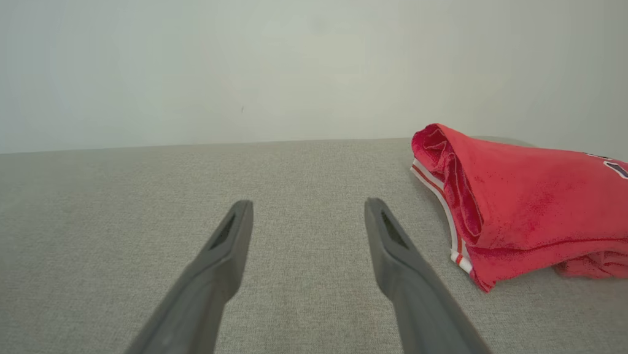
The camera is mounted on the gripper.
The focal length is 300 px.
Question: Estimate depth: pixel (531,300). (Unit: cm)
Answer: About 20.7 centimetres.

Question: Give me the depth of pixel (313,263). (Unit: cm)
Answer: About 24.3 centimetres.

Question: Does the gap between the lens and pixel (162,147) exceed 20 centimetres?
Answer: Yes.

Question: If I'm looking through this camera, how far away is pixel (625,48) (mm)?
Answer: About 565 millimetres.

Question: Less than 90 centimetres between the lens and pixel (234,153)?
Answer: Yes.

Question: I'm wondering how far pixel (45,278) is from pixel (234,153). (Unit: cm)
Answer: About 25.2 centimetres.

